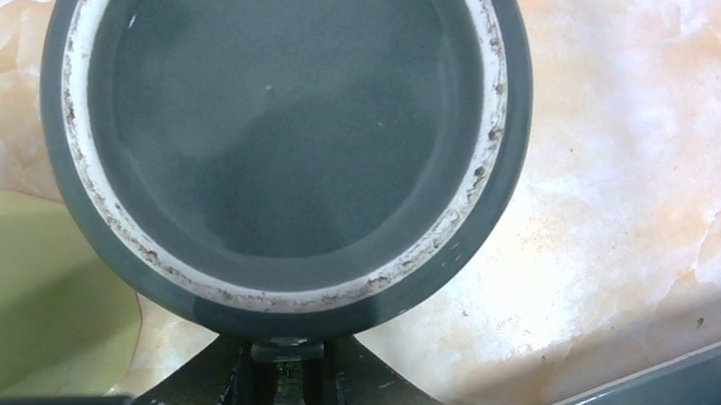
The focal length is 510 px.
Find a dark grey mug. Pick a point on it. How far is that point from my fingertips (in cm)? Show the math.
Where the fingertips would meet: at (288, 312), depth ≈ 14.9 cm
Dark grey mug: at (285, 106), depth ≈ 9.7 cm
Ahead = object depth - fingertip depth = 9.7 - 14.9 = -5.2 cm
Right of the fingertips ≈ -0.1 cm
Down from the fingertips ≈ -4.6 cm
Total distance = sqrt(ahead^2 + right^2 + down^2) = sqrt((-5.2)^2 + (-0.1)^2 + (-4.6)^2) = 6.9 cm
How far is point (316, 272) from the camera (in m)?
0.095
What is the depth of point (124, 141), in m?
0.097
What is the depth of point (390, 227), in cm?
9.5
